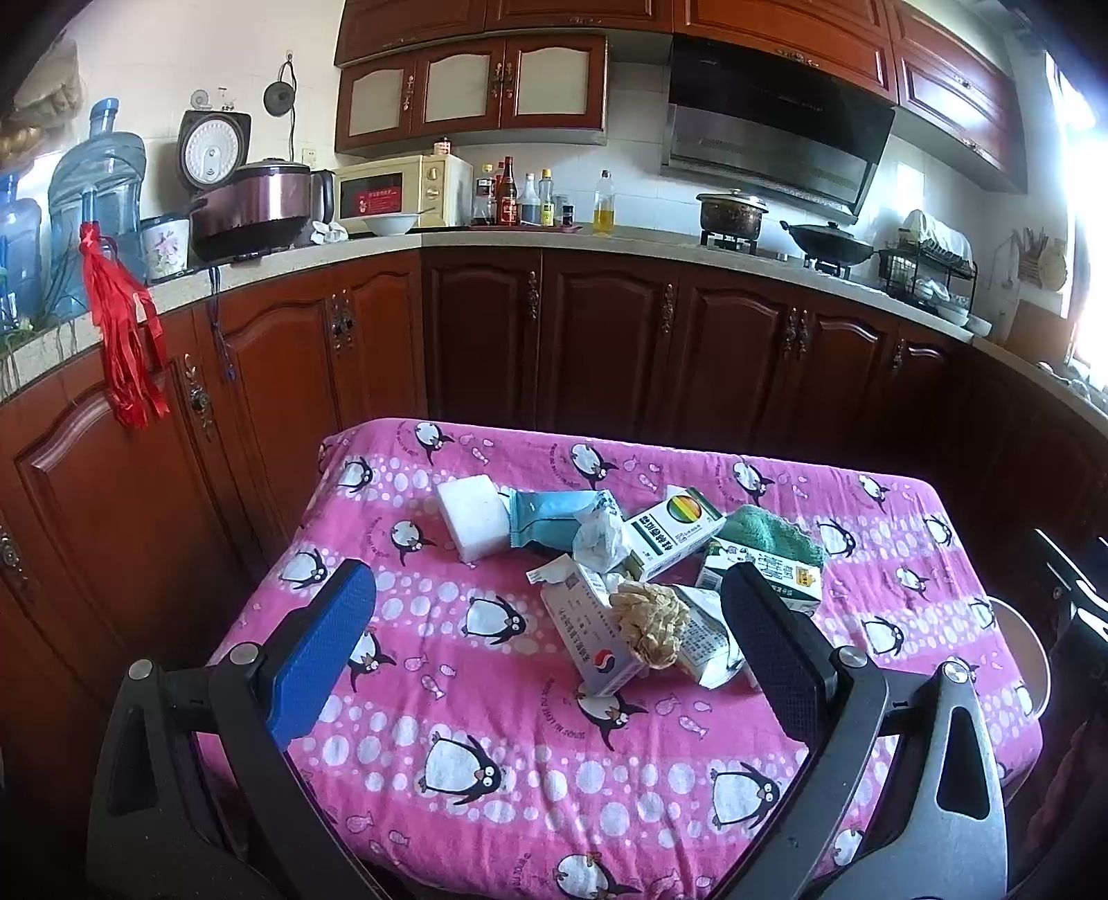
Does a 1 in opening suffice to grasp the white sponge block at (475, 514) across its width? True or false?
false
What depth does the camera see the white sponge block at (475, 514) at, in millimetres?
Its depth is about 409 mm.
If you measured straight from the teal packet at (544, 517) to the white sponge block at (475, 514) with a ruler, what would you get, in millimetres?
I get 70 mm.
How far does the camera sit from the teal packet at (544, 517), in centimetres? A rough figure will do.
39 cm from the camera.
